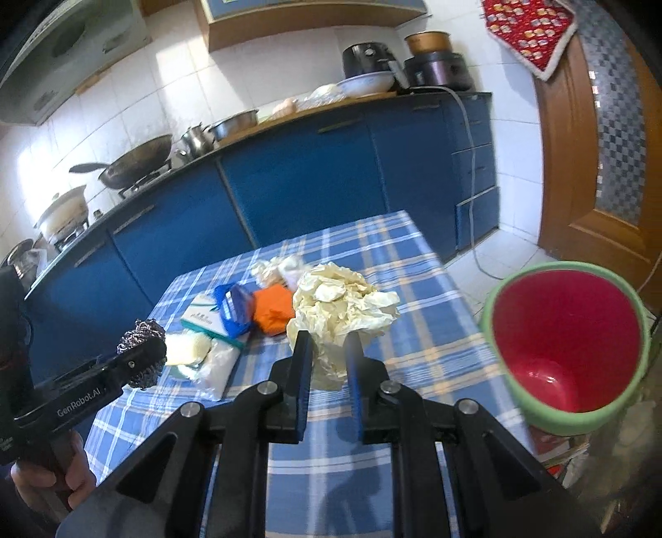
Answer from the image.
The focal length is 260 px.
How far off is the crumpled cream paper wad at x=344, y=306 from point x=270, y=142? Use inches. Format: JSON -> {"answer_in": 25.4}
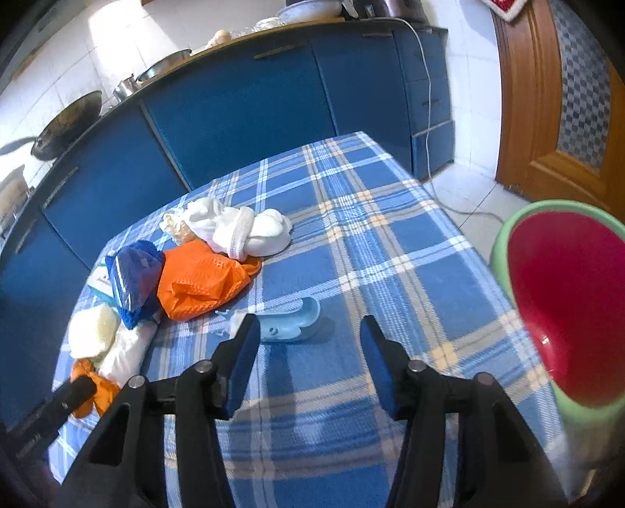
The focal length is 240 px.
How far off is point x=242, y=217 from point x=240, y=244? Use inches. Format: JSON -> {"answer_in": 1.0}
